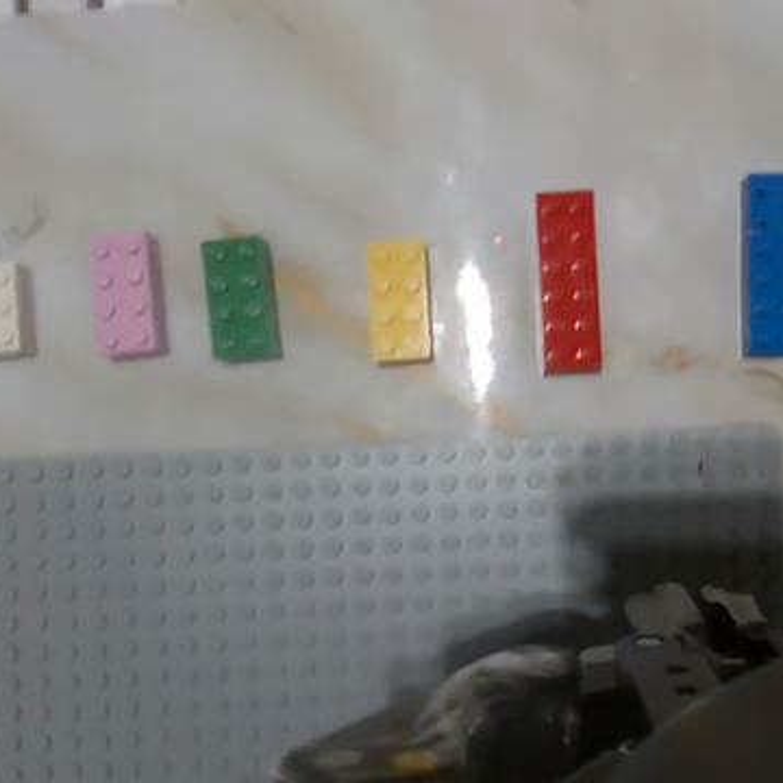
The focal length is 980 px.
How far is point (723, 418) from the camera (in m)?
0.272
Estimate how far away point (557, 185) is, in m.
0.274
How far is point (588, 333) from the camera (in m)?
0.266
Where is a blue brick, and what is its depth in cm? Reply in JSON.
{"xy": [777, 264], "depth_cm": 26.4}
